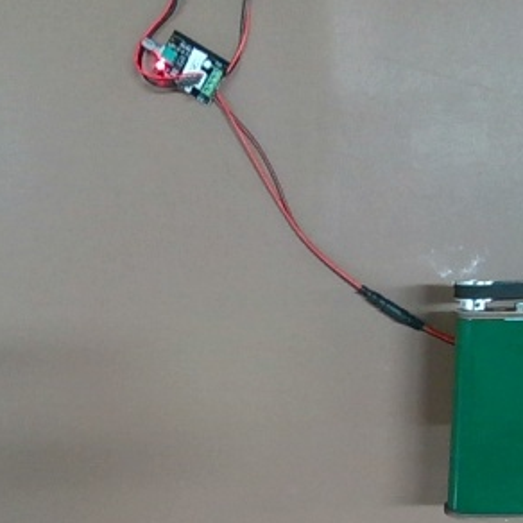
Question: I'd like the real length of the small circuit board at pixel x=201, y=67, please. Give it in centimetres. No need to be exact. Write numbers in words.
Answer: Five centimetres.

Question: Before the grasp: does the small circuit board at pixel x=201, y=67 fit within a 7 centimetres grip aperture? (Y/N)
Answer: Y.

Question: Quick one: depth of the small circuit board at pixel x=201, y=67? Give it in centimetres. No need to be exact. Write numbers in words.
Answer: Fifty-two centimetres.

